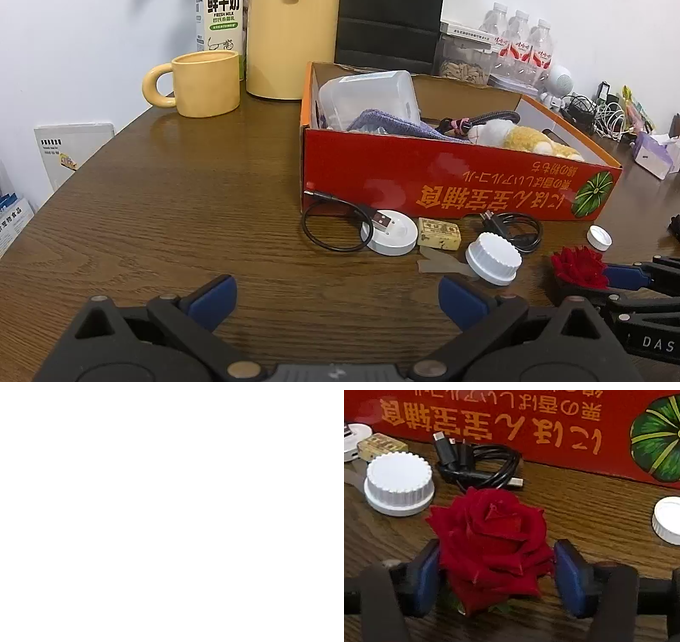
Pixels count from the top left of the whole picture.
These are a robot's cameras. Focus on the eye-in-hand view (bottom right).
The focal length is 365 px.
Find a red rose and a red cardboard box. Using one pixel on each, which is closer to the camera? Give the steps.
Red rose: at (491, 540), depth ≈ 12.9 cm
Red cardboard box: at (500, 411), depth ≈ 21.9 cm
Comparison: 12.9 < 21.9
Closer: red rose
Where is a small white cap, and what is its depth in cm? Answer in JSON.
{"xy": [678, 521], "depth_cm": 17.4}
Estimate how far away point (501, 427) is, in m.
0.226
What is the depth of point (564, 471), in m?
0.226
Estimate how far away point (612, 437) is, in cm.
20.2
